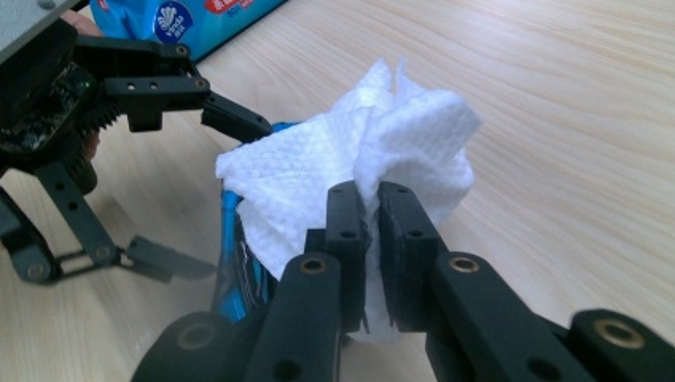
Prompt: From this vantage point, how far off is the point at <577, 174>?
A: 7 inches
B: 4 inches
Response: A

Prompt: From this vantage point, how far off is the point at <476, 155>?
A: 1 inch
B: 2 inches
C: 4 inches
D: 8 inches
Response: D

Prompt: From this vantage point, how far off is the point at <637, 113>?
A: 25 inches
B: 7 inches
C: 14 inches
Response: B

